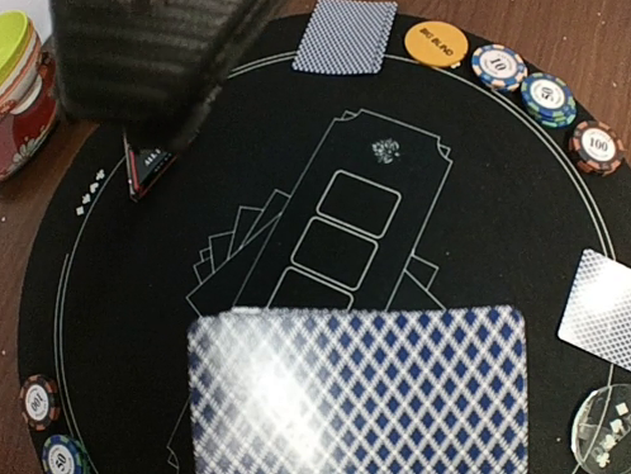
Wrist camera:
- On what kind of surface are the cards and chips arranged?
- A black poker mat
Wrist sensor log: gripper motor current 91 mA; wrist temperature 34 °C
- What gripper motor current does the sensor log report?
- The reported gripper motor current is 91 mA.
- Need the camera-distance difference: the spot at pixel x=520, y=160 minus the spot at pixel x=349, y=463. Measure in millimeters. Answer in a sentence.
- The depth gap between the spot at pixel x=349, y=463 and the farther spot at pixel x=520, y=160 is 193 millimetres.
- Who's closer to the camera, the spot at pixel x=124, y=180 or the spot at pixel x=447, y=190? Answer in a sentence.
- Between the spot at pixel x=124, y=180 and the spot at pixel x=447, y=190, the one closer to the camera is the spot at pixel x=447, y=190.
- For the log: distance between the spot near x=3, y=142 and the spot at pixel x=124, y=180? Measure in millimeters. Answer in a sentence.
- The vector from the spot near x=3, y=142 to the spot at pixel x=124, y=180 has a length of 190 millimetres.
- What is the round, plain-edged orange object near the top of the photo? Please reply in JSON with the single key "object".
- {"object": "big blind button"}
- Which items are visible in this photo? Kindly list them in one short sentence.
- The photo shows playing cards with blue-and-white backs, poker chips, an orange button, a clear disc, colourful bowls and a black poker mat.
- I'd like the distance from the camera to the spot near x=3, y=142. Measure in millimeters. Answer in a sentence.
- The spot near x=3, y=142 is at a depth of 355 millimetres.
